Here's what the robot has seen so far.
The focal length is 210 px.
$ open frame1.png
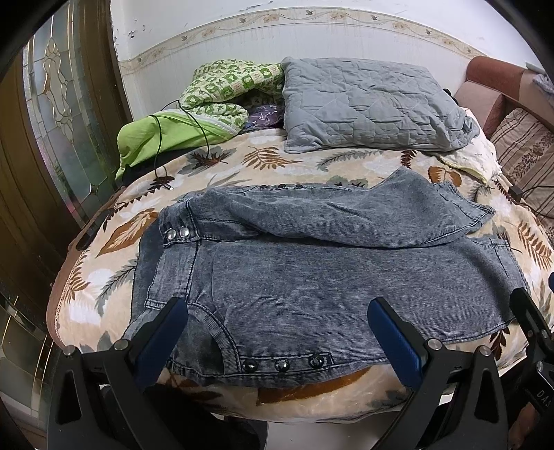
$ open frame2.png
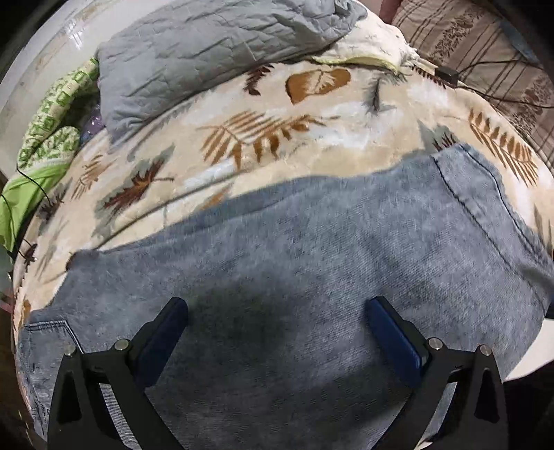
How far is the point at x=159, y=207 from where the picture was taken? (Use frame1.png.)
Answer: The z-distance from the camera to the point at x=159, y=207 is 15.8 inches.
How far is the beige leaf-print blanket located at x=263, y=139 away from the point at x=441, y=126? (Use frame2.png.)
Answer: The distance of the beige leaf-print blanket located at x=263, y=139 from the point at x=441, y=126 is about 8.8 inches.
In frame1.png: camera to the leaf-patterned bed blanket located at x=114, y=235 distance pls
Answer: The estimated depth of the leaf-patterned bed blanket located at x=114, y=235 from the camera is 13.8 inches.
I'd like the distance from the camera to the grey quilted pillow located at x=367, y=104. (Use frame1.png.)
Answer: The depth of the grey quilted pillow located at x=367, y=104 is 18.2 inches.
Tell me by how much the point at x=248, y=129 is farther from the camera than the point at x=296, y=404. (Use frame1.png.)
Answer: The point at x=248, y=129 sits deeper in the scene than the point at x=296, y=404, by 19.0 inches.
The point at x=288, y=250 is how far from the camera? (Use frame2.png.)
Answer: Along the camera's viewing axis, the point at x=288, y=250 is 4.7 inches out.
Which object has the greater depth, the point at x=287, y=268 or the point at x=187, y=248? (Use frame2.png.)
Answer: Comparing the point at x=187, y=248 and the point at x=287, y=268, the more distant object is the point at x=187, y=248.
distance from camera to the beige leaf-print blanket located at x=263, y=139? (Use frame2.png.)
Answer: Along the camera's viewing axis, the beige leaf-print blanket located at x=263, y=139 is 7.4 inches out.
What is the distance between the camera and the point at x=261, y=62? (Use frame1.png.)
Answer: The point at x=261, y=62 is at a depth of 28.4 inches.
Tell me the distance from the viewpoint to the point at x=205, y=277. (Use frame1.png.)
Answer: The z-distance from the camera to the point at x=205, y=277 is 9.4 inches.
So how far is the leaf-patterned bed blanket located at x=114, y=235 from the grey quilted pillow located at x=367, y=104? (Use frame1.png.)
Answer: The leaf-patterned bed blanket located at x=114, y=235 and the grey quilted pillow located at x=367, y=104 sit about 27.6 inches from each other.
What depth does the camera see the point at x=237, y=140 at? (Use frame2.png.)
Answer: Measured from the camera, the point at x=237, y=140 is 8.8 inches away.
